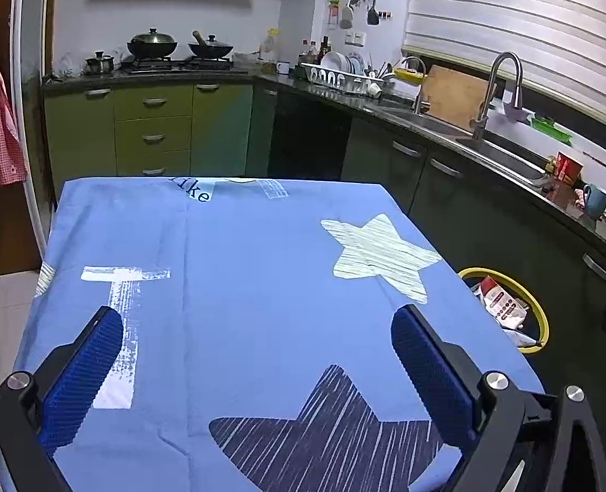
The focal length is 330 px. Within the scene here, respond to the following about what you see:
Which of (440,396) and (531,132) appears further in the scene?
(531,132)

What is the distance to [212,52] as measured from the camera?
182.9 cm

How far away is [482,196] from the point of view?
3.126 feet

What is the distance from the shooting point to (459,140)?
113.6 cm

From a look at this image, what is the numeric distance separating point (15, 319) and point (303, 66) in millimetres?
2089

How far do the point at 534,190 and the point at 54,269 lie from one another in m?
1.16

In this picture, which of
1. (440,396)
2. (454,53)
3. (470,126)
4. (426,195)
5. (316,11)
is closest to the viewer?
(440,396)

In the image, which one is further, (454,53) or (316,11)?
(316,11)

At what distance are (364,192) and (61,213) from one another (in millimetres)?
588

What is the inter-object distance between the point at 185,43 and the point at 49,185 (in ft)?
4.46

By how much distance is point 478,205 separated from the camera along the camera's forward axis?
3.197ft

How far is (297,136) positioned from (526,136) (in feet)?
3.84

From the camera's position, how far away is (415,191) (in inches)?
46.35

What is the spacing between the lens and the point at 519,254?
878 mm

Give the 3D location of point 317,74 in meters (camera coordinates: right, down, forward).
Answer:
(0.114, -1.010, 1.778)

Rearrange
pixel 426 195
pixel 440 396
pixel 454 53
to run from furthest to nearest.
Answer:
pixel 454 53 > pixel 426 195 > pixel 440 396

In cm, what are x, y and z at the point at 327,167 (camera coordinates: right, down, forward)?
(12.3, -37.2, 154.6)

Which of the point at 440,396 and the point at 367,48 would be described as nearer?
the point at 440,396

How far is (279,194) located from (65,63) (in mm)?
1795

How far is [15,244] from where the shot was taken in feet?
3.52

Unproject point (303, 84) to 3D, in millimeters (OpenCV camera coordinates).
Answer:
(22, -911, 1730)

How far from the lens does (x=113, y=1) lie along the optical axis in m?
1.46

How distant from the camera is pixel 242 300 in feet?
1.29
